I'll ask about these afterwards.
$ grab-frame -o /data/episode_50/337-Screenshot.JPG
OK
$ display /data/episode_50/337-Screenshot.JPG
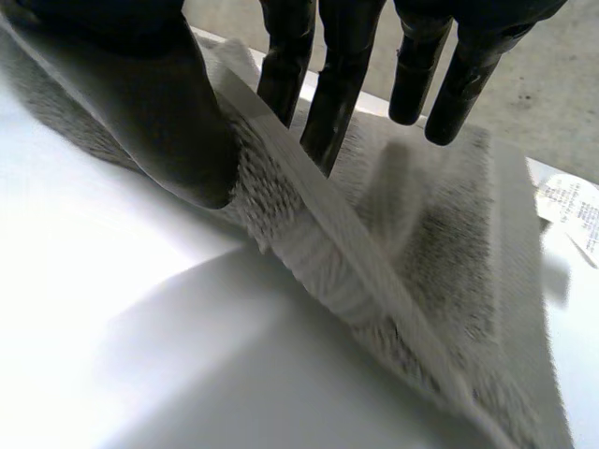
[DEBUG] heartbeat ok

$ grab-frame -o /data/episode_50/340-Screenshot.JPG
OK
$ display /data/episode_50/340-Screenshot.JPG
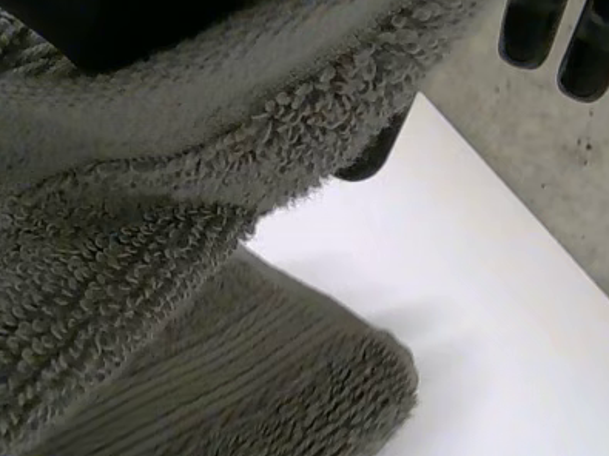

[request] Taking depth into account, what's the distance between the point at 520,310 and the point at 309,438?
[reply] roughly 12.8 in
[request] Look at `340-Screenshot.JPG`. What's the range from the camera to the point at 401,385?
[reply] roughly 6.7 in
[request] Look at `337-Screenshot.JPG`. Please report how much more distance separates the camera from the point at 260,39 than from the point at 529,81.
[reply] roughly 9.7 in
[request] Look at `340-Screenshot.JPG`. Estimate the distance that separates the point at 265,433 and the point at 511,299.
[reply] roughly 13.1 in
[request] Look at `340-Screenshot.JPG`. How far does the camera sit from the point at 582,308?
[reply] roughly 18.8 in
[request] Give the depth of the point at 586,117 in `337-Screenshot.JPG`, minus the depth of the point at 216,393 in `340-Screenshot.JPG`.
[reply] 13.8 in
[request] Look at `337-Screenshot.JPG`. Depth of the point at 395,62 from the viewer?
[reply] roughly 25.0 in
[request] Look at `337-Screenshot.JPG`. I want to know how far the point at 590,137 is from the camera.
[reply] roughly 20.1 in
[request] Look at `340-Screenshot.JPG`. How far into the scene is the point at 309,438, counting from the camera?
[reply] roughly 5.9 in
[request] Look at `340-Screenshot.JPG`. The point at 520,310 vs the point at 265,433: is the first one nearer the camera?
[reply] no
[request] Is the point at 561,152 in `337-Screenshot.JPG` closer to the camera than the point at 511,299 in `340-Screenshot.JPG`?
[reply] no
